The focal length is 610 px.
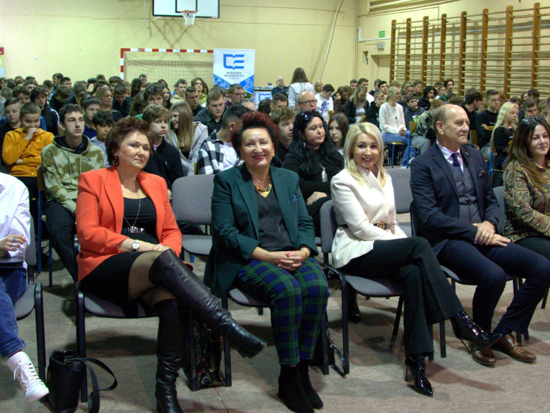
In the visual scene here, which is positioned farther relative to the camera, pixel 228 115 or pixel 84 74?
pixel 84 74

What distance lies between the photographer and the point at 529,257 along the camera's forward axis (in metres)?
2.89

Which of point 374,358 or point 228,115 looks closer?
point 374,358

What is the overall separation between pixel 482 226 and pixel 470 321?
546 mm

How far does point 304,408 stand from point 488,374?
0.92 m

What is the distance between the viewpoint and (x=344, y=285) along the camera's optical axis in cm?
267

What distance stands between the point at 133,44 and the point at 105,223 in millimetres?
12954

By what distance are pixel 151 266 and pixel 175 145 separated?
9.11 feet

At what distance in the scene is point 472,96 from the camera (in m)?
7.43

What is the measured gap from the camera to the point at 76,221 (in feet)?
8.59

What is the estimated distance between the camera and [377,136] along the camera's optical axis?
9.83 feet

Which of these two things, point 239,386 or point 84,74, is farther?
point 84,74

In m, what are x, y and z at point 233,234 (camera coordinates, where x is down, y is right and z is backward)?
(0.12, -0.18, -2.61)

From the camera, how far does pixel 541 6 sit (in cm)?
941

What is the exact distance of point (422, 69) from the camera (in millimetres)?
12465

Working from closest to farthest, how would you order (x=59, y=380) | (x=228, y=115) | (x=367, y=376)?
(x=59, y=380) → (x=367, y=376) → (x=228, y=115)

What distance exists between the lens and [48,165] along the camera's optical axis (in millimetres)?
3761

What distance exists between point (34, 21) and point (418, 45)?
8.65 metres

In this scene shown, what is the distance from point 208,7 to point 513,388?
511 inches

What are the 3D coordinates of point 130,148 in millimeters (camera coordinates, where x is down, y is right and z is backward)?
(-255, -630, -2682)

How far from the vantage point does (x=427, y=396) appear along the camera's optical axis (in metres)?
2.55

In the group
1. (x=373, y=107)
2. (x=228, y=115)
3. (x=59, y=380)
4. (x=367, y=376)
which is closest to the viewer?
(x=59, y=380)

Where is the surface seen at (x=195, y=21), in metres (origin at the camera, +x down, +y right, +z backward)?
(-4.46, -1.93, -14.88)
